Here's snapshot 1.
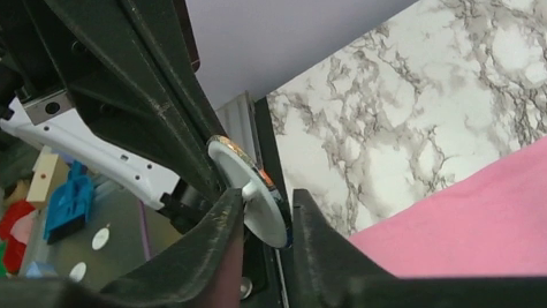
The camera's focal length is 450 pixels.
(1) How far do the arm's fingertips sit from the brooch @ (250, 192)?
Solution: Something like 12 mm.
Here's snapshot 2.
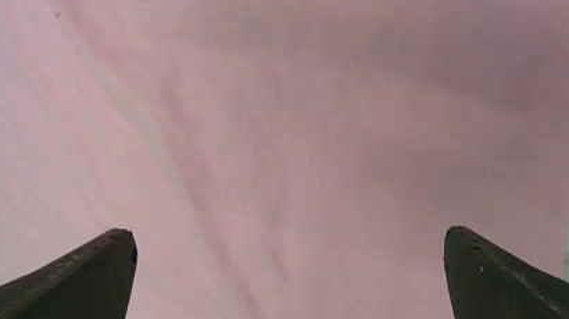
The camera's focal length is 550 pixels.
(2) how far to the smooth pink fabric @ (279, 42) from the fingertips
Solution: Looks like 97 mm.
